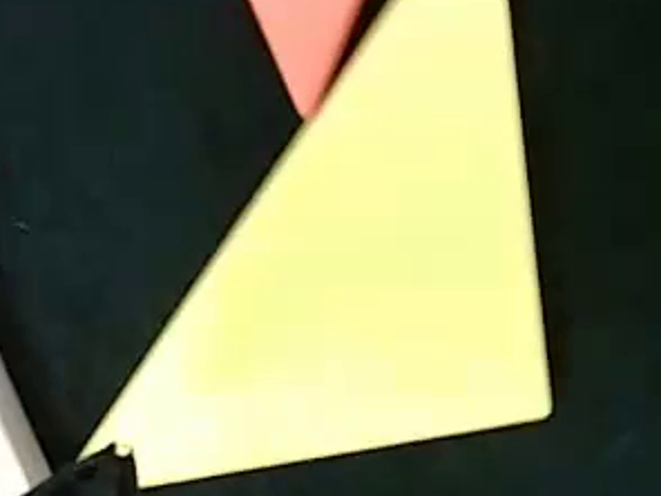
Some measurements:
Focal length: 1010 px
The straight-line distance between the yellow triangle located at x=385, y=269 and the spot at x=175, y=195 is three centimetres.
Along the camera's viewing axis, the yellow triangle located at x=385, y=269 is fourteen centimetres out.
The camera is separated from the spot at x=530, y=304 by fourteen centimetres.
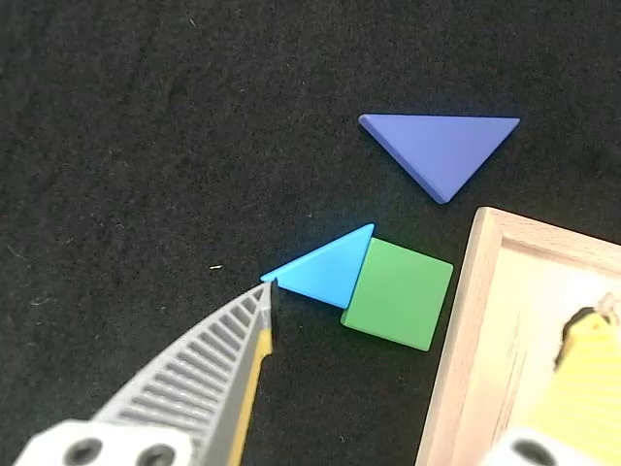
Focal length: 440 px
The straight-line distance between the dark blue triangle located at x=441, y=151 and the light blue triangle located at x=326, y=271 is six centimetres.
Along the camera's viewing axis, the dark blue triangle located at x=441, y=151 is seventeen centimetres out.
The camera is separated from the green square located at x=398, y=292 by sixteen centimetres.
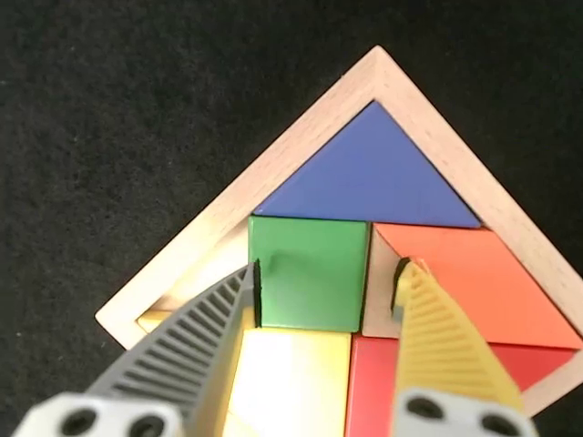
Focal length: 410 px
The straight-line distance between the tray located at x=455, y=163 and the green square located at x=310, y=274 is five centimetres.
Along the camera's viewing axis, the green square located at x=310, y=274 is twelve centimetres out.
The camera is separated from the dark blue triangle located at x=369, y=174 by twelve centimetres.
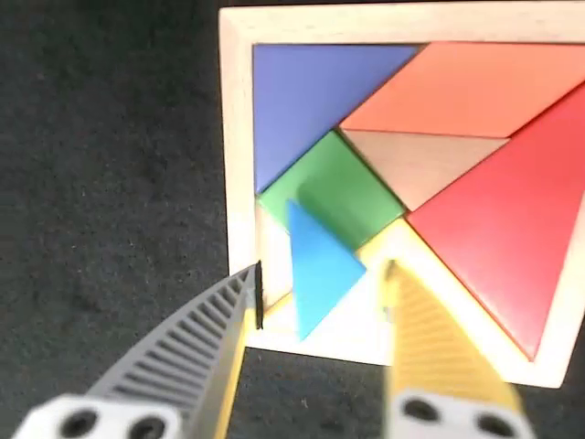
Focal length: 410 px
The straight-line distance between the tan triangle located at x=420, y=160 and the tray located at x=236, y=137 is six centimetres.
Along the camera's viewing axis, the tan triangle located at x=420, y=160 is thirteen centimetres out.
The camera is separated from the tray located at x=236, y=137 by fourteen centimetres.
